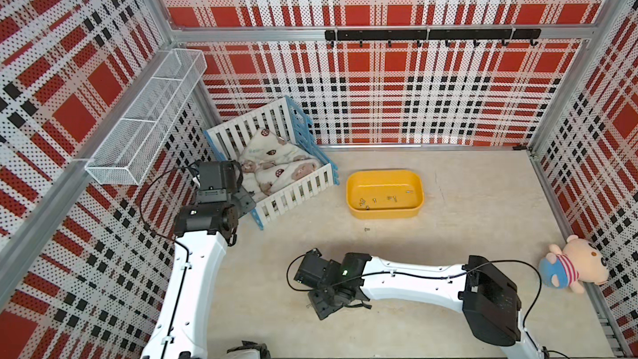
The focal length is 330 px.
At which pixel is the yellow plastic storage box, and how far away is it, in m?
(371, 194), 1.089 m
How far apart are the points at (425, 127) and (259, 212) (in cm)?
68.1
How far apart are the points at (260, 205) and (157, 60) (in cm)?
46.9
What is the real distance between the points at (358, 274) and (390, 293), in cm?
6.4
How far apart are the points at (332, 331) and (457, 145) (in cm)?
82.1
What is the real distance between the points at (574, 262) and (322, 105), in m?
0.91
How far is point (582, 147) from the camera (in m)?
1.01
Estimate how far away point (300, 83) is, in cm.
108.1
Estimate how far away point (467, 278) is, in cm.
49.6
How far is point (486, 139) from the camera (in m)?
1.27
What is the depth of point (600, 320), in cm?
85.4
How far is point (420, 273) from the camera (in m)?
0.54
